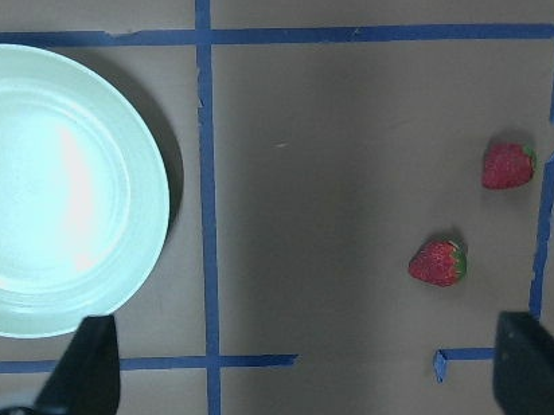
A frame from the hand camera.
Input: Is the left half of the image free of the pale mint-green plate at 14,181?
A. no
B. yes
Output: A. no
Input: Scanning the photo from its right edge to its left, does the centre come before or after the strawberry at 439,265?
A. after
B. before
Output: A. after
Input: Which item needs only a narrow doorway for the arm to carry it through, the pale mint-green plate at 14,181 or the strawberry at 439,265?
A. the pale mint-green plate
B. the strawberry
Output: B. the strawberry
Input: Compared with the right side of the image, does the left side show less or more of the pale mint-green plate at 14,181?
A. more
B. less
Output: A. more
